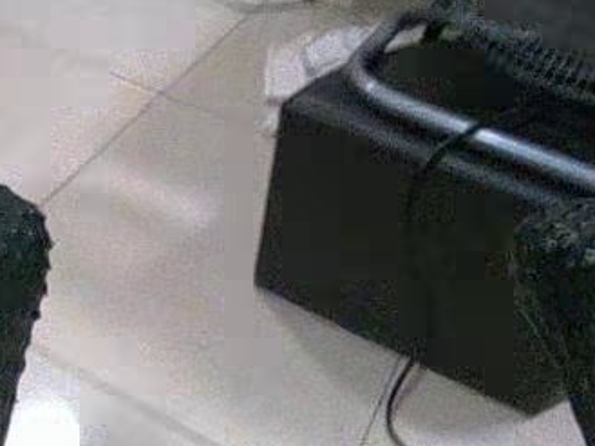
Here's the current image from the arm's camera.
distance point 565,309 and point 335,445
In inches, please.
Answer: 30.1in or so.
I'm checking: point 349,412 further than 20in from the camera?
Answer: yes
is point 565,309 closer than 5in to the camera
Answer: yes
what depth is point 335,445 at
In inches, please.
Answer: About 32.4in.
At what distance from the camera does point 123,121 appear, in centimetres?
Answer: Roughly 113.2cm.
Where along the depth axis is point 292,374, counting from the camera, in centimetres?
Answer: About 87.5cm from the camera.
